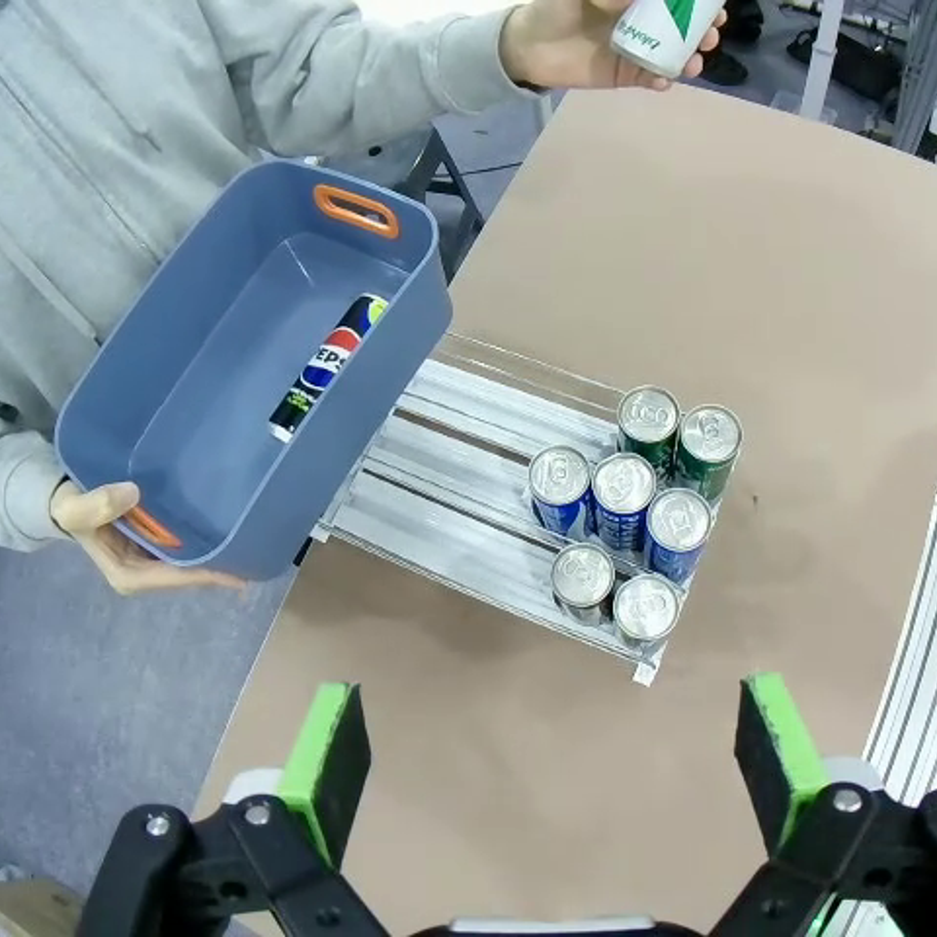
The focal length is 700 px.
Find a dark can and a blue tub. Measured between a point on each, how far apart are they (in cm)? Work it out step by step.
Dark can: pixel (709, 448), depth ≈ 56.0 cm
Blue tub: pixel (166, 414), depth ≈ 51.5 cm
Difference across the image ≈ 44.4 cm
Depth difference = 56.0 − 51.5 = 4.5 cm
Straight-line distance = √(difference across the image² + depth difference²) = √(44.4² + 4.5²) = 44.6 cm
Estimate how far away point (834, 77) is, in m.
2.110
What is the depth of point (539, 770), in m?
0.619
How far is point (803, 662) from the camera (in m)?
0.630
